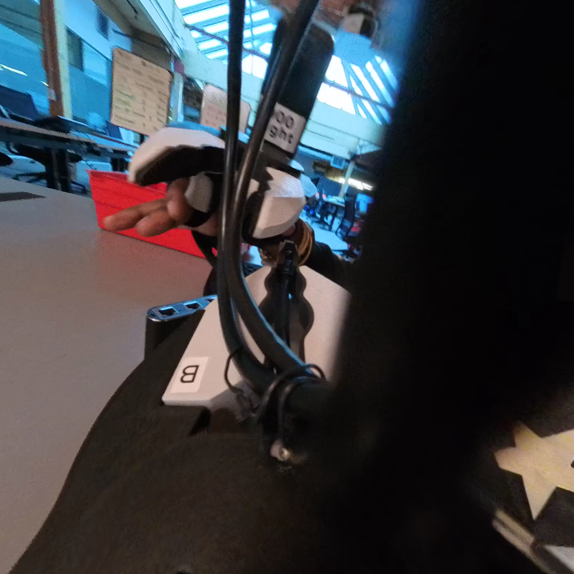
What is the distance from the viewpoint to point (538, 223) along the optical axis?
43mm

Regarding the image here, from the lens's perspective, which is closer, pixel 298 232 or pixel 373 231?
pixel 373 231

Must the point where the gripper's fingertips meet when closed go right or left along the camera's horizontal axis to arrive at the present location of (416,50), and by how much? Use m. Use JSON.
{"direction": "right", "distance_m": 0.021}

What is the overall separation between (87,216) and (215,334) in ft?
1.99

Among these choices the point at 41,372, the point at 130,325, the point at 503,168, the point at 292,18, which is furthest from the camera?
the point at 130,325

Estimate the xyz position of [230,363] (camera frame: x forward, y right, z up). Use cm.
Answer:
(7.3, -1.7, -2.3)

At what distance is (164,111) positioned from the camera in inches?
49.31

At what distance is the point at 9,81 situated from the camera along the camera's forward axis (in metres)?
3.73

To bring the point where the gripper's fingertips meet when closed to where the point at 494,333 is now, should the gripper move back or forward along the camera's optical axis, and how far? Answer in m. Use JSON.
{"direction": "back", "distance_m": 0.104}

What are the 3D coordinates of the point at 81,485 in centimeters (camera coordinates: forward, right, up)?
(4.8, -4.1, -4.0)

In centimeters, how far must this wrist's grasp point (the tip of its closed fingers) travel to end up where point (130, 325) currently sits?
19.7

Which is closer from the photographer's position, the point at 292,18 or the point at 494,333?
the point at 494,333

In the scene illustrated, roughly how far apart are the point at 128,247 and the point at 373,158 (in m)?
5.53

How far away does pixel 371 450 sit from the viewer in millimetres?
50

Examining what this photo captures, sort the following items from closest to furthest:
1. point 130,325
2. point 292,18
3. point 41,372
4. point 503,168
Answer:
point 503,168 → point 292,18 → point 41,372 → point 130,325

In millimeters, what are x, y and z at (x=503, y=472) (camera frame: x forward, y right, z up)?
(139, 125, -107)

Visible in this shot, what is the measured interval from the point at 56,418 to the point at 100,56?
762.1 centimetres

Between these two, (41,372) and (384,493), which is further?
(41,372)

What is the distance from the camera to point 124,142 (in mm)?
3816

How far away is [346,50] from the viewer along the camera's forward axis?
3098mm

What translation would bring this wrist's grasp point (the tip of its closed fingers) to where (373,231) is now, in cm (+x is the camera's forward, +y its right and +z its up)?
(-10.2, 1.6, 0.0)

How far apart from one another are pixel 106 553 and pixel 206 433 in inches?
0.85

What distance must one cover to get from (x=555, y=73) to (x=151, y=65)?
1.70m

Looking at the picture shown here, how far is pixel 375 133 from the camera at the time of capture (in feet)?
16.25

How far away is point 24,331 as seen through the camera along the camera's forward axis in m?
0.21

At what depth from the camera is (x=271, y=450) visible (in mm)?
50

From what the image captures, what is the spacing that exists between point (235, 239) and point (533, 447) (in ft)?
0.64
